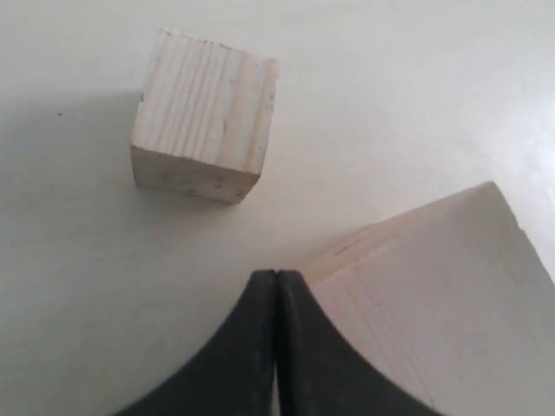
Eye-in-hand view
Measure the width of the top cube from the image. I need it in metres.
0.048
